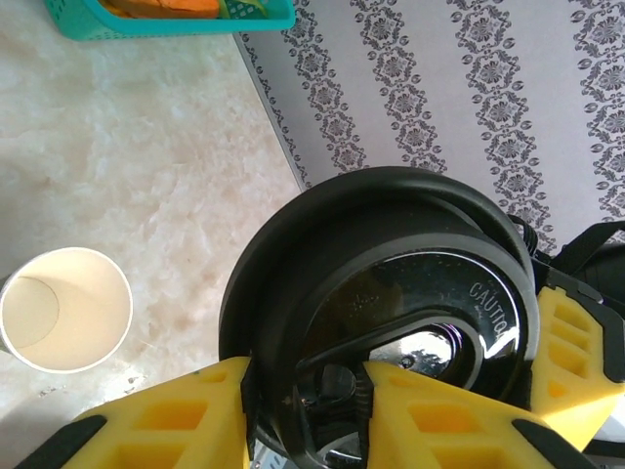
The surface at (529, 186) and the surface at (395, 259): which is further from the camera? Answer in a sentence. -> Comparing the surface at (529, 186) with the surface at (395, 259), the object at greater depth is the surface at (529, 186).
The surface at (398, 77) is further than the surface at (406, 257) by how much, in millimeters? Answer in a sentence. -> Along the depth axis, the surface at (398, 77) lies beyond the surface at (406, 257) by 538 mm.
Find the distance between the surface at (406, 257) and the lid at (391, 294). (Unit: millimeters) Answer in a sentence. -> From the surface at (406, 257) to the lid at (391, 294) it is 9 mm.
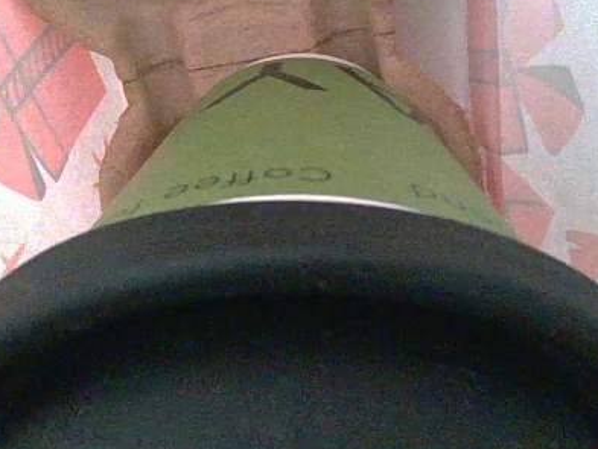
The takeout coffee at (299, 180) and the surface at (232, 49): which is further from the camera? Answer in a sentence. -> Comparing the takeout coffee at (299, 180) with the surface at (232, 49), the object at greater depth is the surface at (232, 49).
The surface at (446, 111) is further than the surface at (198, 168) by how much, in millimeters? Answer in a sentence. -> Along the depth axis, the surface at (446, 111) lies beyond the surface at (198, 168) by 70 mm.
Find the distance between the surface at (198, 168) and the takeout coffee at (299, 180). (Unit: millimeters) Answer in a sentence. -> From the surface at (198, 168) to the takeout coffee at (299, 180) it is 18 mm.
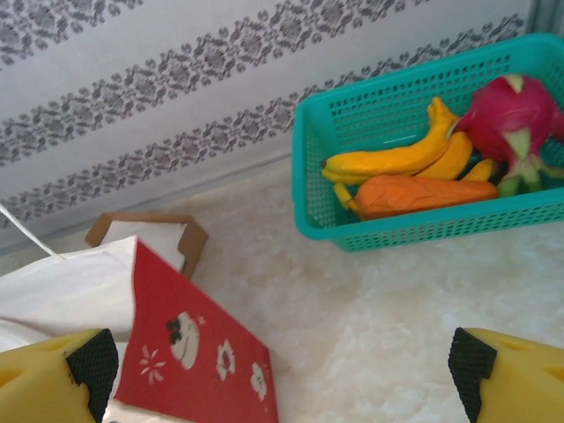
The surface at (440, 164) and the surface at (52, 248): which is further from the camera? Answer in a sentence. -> Comparing the surface at (440, 164) with the surface at (52, 248), the object at greater depth is the surface at (52, 248).
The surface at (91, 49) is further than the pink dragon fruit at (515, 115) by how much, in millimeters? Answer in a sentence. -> Along the depth axis, the surface at (91, 49) lies beyond the pink dragon fruit at (515, 115) by 88 mm.
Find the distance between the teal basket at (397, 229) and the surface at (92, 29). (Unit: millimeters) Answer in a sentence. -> From the teal basket at (397, 229) to the surface at (92, 29) it is 476 mm.
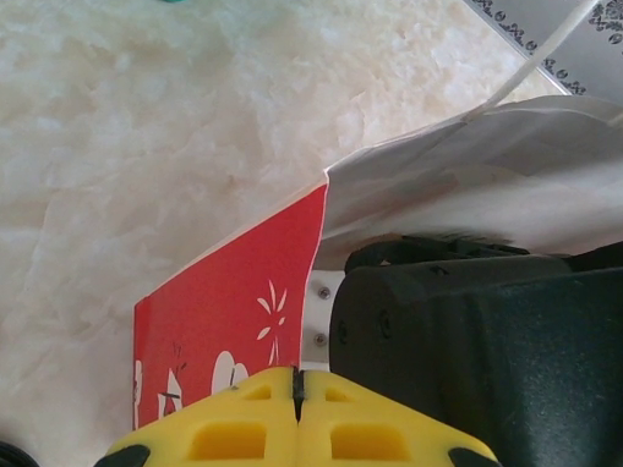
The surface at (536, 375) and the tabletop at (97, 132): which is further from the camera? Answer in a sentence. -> Comparing the surface at (536, 375) with the tabletop at (97, 132), the object at greater depth is the tabletop at (97, 132).
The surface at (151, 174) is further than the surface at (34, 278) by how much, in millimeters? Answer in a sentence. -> Along the depth axis, the surface at (151, 174) lies beyond the surface at (34, 278) by 50 mm.
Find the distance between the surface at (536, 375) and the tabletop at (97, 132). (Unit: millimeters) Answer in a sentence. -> From the surface at (536, 375) to the tabletop at (97, 132) it is 351 mm.
